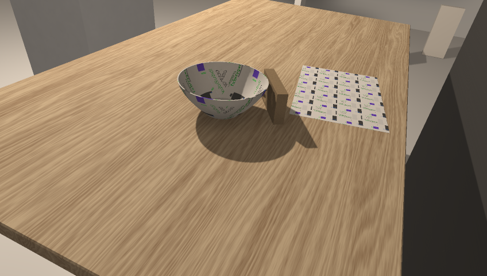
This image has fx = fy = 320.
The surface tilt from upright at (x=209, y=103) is 24°.
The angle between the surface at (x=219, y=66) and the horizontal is 67°.
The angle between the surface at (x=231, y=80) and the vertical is 38°.
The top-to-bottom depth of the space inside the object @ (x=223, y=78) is 6.6 centimeters.
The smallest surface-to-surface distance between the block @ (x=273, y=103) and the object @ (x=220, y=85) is 0.7 centimeters.
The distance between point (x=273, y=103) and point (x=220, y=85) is 13.7 centimeters.
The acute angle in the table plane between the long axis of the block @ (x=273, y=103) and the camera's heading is 12°.
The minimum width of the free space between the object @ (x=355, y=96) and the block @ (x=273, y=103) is 2.4 centimeters.
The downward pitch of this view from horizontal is 35°.
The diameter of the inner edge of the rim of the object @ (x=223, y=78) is 18.0 centimeters.
